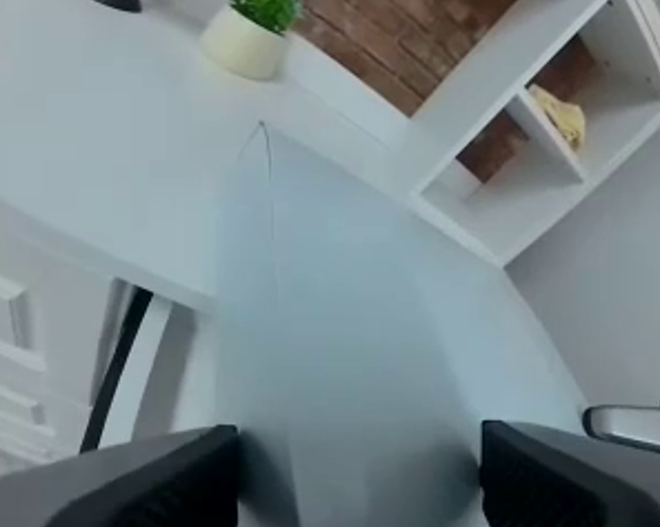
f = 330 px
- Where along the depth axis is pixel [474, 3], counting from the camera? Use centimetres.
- Roughly 57.4 cm.
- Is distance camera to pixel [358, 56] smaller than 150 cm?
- Yes.
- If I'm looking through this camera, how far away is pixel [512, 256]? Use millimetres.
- Roughly 658 mm.
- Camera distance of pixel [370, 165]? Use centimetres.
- Roughly 53.9 cm.
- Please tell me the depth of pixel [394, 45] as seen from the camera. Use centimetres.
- Roughly 64.5 cm.
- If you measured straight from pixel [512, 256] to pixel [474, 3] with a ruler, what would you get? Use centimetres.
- Roughly 56.4 cm.
